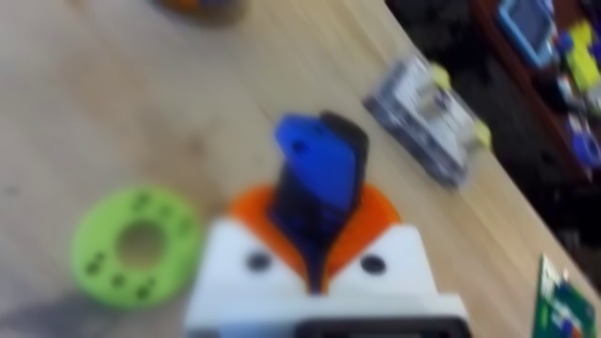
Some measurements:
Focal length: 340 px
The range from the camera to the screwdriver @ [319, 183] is 6 in.
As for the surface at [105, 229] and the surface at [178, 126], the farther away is the surface at [178, 126].
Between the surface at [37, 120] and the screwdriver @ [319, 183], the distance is 9 in.
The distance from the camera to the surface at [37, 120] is 10 in.
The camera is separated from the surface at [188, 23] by 14 in.
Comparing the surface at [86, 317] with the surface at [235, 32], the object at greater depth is the surface at [235, 32].
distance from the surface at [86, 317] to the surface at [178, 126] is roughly 7 in
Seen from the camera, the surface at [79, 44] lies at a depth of 11 in.
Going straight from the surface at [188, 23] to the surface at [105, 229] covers 9 in.
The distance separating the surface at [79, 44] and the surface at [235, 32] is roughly 6 in.
